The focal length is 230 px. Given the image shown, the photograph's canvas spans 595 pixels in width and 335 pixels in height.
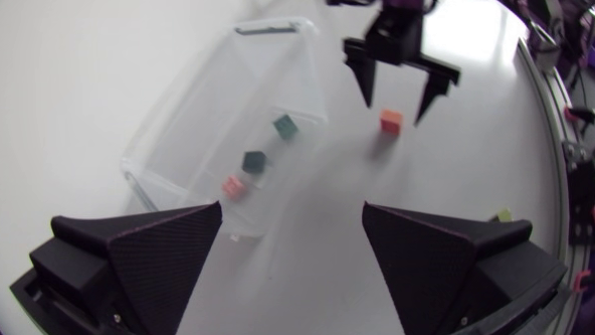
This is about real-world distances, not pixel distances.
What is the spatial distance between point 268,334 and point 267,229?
160mm

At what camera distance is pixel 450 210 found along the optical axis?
248mm

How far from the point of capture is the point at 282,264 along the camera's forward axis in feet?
0.98

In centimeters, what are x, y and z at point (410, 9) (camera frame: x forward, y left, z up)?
(16.3, -11.3, 15.1)

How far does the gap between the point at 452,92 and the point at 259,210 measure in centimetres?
38.3

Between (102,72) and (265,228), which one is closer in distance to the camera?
(265,228)

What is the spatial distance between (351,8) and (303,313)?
2.323 feet

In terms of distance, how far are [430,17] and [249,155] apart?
544 mm

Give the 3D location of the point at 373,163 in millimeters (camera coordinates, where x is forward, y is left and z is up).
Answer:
(317, -110, 5)

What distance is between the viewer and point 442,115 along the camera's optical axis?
305mm

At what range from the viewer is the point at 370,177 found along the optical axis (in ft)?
1.02

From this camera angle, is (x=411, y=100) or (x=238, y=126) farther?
(x=411, y=100)

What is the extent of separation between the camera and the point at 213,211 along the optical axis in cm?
10.4

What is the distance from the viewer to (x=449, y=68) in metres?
0.20

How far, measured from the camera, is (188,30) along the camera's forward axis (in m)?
0.56

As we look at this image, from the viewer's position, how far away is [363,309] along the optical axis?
23.7cm

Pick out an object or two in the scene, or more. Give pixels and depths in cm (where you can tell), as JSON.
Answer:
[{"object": "red brick", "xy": [234, 187], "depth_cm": 35.9}, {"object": "container", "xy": [279, 55]}]

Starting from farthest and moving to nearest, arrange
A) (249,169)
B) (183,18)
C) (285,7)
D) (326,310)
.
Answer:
(285,7) → (183,18) → (249,169) → (326,310)
